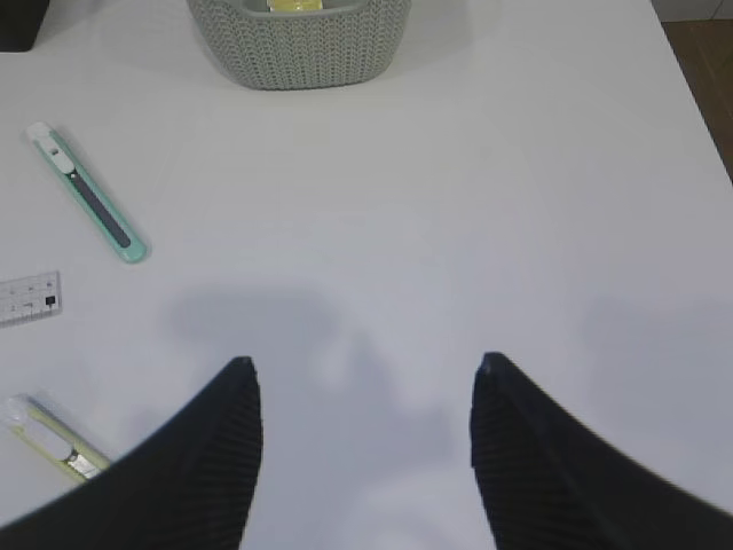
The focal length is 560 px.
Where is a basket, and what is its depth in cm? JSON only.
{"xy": [339, 45], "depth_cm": 36.0}
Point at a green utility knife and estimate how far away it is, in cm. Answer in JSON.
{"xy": [54, 149], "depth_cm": 36.7}
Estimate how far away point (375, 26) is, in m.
0.354
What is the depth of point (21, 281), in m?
0.335
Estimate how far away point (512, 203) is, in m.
0.365
